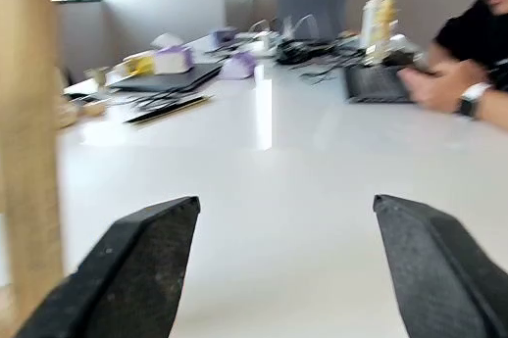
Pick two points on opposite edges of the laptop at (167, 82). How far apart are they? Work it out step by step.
Actual span ≈ 24.1 cm
Opposite edges: (123, 91), (219, 72)
Apparent span = √((219 - 123)² + (91 - 72)²) = 98 px
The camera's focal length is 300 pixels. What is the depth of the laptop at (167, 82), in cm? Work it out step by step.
Depth = focal length · actual span / apparent span = 300 · 24.1 / 98 = 73.8 cm
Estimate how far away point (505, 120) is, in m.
0.47
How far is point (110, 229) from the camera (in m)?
0.07
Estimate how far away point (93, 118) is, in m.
0.58
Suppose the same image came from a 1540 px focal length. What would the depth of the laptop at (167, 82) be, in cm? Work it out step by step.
Depth = focal length · actual span / apparent span = 1540 · 24.1 / 98 = 378.7 cm
